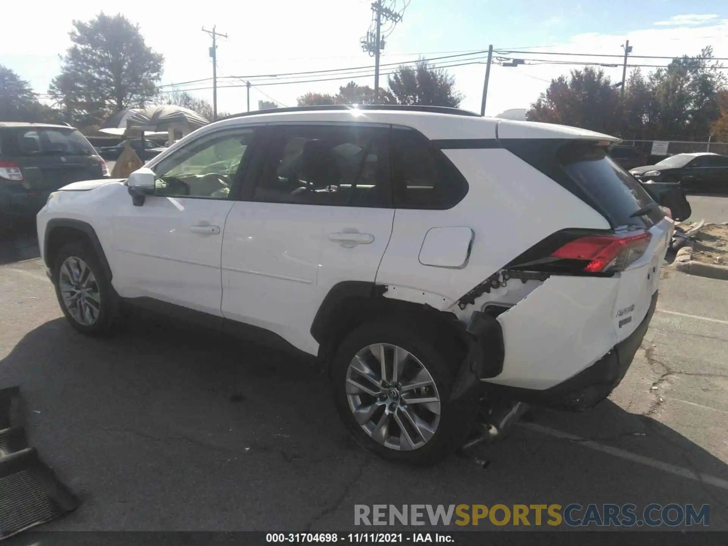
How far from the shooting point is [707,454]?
10.8ft

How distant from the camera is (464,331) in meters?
2.74

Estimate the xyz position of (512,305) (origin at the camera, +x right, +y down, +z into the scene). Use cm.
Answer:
(70, 15, 262)

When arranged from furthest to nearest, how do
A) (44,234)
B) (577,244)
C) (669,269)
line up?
(669,269), (44,234), (577,244)

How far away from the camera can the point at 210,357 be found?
4.53 meters

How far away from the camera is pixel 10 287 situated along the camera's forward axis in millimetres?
6277

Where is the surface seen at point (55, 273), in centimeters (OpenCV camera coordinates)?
(-270, 1, 488)

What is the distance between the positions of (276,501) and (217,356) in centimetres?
198

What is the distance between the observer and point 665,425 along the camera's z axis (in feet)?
11.9

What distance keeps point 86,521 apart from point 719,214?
1606cm

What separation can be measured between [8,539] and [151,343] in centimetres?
240

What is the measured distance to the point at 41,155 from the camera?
875 centimetres

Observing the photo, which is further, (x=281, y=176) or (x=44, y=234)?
(x=44, y=234)

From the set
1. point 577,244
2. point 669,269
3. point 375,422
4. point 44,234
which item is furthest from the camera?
point 669,269

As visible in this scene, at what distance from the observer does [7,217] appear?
8.73m

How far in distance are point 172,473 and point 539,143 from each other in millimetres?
2531

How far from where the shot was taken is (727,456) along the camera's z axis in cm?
328

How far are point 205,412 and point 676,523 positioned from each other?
273cm

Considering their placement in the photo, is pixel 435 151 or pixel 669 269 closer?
pixel 435 151

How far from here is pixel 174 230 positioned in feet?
12.7

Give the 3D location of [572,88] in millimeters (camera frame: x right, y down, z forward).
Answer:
(14515, -12851, 38938)

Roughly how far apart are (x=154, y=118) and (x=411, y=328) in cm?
1598

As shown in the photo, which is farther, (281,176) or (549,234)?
(281,176)
